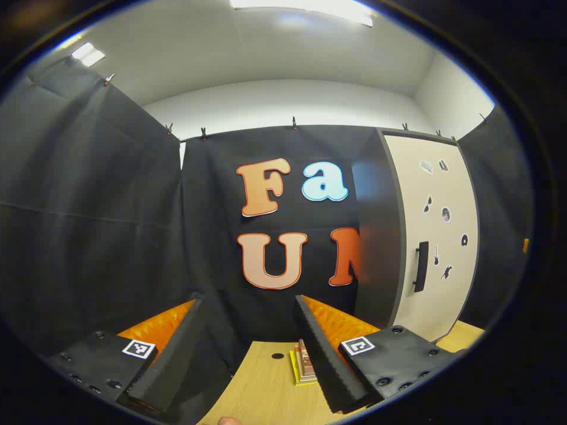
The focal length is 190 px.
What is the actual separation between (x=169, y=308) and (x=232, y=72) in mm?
2098

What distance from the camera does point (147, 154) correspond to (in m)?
0.69

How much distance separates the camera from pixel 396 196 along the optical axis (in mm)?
411

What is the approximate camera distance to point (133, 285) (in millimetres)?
486

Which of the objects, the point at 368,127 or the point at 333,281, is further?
the point at 368,127

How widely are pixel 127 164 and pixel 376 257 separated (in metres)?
1.02

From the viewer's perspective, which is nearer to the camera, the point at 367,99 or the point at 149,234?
the point at 149,234

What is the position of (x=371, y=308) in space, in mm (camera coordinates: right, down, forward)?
(310, 350, 505)

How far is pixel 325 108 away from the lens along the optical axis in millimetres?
1225

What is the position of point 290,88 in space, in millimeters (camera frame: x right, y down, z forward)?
(120, -1163, 1264)

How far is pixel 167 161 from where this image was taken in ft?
2.79

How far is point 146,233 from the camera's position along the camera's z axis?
0.63 meters

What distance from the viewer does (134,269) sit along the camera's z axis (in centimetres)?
51.6

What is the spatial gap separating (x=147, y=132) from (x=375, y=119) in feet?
5.12

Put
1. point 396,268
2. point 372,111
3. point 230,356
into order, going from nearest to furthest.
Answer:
point 396,268, point 230,356, point 372,111

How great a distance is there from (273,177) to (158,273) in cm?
76.5

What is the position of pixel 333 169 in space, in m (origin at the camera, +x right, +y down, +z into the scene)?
(0.276, -0.255, 0.965)

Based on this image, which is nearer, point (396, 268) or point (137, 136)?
point (396, 268)

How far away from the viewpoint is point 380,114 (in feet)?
3.95

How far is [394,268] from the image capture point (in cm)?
40.1

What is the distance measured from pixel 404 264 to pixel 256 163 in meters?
0.88

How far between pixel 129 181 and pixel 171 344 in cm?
79.1

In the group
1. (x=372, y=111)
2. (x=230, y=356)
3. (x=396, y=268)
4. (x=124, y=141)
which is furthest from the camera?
(x=372, y=111)
